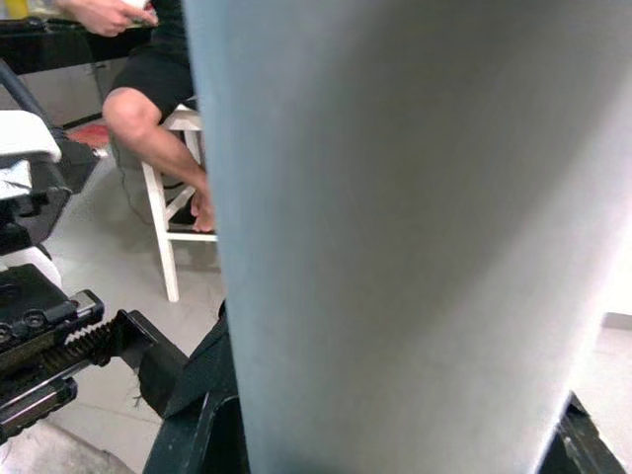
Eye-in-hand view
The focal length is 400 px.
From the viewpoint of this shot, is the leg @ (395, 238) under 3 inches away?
yes

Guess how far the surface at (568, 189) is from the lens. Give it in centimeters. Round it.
4

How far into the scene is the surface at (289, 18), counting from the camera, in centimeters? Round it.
4

